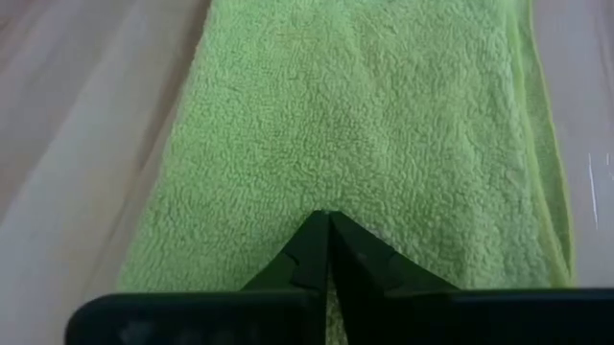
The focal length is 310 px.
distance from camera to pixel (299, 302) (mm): 34
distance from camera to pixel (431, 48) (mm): 124
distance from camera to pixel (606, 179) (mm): 105
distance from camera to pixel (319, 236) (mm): 84
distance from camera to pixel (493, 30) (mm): 124
